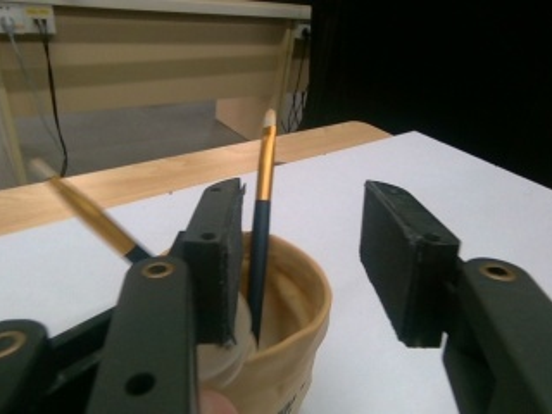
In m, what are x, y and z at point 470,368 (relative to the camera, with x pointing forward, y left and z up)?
(0.071, -0.037, -0.030)

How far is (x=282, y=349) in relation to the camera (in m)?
0.122

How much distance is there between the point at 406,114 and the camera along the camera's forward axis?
1270 mm

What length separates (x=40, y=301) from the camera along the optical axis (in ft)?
0.701

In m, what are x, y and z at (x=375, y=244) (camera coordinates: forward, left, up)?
(0.102, -0.027, -0.010)

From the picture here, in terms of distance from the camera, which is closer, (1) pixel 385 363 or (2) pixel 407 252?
(2) pixel 407 252

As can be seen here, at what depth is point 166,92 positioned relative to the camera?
1.536 m

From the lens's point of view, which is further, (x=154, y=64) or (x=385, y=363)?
(x=154, y=64)

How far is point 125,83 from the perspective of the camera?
1.408 meters

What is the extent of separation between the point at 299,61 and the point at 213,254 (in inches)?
73.61

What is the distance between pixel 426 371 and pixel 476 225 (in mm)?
195

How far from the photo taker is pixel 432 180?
427 millimetres

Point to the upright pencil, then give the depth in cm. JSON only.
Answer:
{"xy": [263, 216], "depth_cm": 13.9}

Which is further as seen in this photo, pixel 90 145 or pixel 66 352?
pixel 90 145

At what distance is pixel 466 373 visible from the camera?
0.237 ft

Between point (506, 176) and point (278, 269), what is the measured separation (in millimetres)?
404

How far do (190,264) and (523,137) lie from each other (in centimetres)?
117.4

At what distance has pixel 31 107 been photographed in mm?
1249
